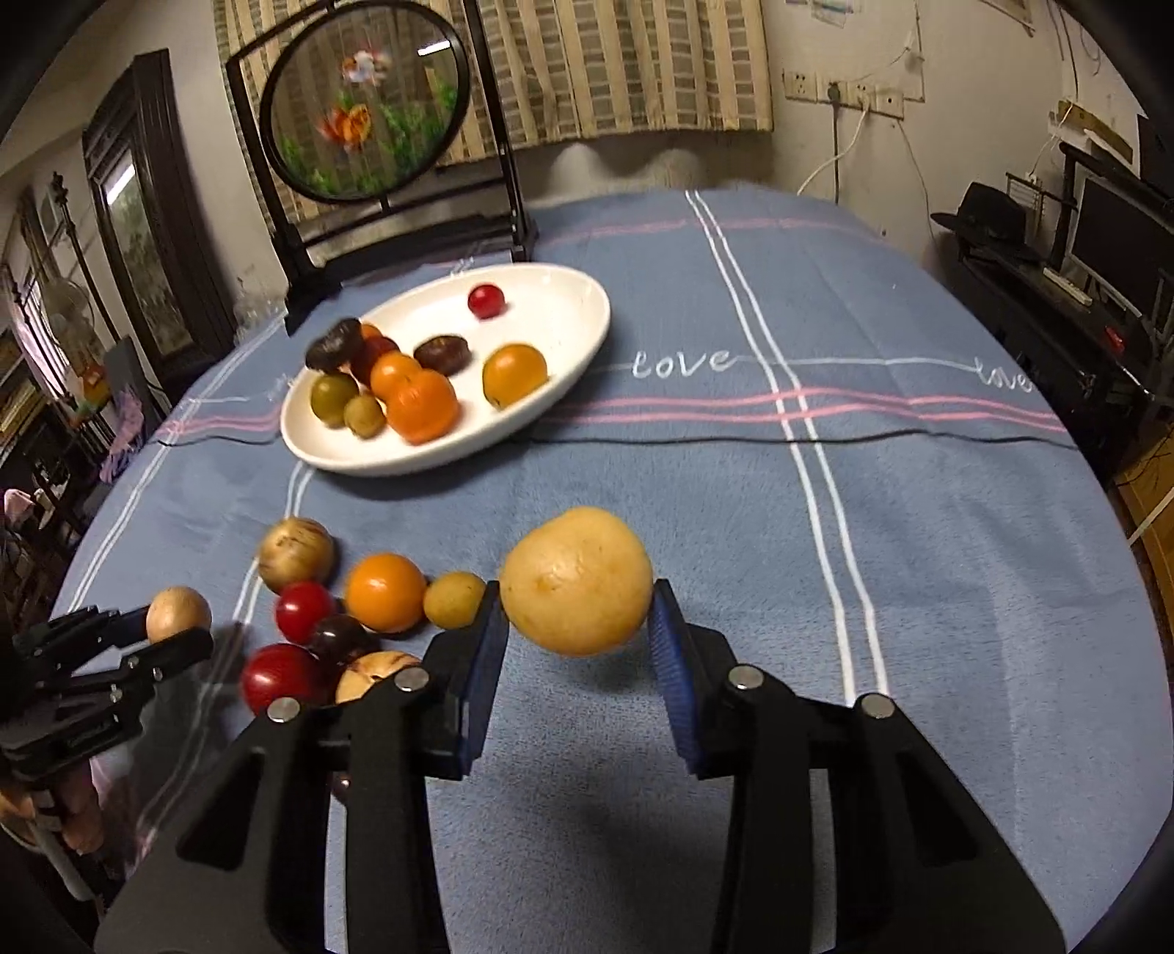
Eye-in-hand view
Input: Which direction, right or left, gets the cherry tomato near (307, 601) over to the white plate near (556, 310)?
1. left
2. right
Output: 2
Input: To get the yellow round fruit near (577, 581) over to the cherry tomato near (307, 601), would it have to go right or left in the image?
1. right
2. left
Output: 2
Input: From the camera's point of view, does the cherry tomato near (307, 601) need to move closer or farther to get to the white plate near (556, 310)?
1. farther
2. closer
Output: 1
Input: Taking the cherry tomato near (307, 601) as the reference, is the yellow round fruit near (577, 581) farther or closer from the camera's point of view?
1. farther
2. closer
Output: 2
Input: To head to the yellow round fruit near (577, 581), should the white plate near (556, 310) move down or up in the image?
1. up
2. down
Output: 2
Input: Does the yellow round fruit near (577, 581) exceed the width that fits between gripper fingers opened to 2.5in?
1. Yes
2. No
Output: 2
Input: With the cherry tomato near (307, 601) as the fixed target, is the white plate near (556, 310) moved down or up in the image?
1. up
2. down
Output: 2
